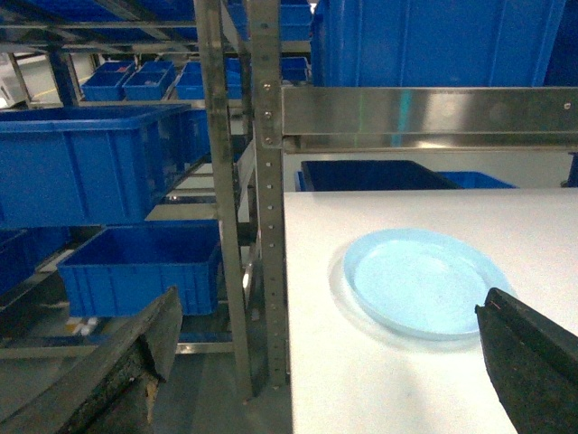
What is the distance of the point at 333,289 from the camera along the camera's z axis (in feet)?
1.373

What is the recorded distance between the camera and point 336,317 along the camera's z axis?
38.0 centimetres

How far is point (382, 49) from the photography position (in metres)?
0.531

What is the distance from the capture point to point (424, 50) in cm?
53.4

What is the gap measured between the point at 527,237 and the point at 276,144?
0.459 metres

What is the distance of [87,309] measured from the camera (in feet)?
3.351

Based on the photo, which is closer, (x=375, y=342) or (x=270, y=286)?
(x=375, y=342)

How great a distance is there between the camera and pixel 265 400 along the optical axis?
1086 mm

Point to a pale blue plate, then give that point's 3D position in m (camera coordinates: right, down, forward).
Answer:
(420, 283), at (0.145, 0.068, 0.424)

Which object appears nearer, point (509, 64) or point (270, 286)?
point (509, 64)

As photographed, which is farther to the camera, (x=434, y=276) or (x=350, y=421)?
(x=434, y=276)

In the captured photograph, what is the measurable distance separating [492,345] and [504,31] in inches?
23.24

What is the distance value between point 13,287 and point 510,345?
1.479m

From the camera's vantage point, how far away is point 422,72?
0.547 metres

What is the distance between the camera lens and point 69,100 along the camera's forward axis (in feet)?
4.149

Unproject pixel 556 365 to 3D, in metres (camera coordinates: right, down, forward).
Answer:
(0.054, 0.029, 0.074)

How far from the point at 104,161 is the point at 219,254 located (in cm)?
54.5

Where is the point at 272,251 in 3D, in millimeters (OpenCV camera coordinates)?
(-55, 63, 855)
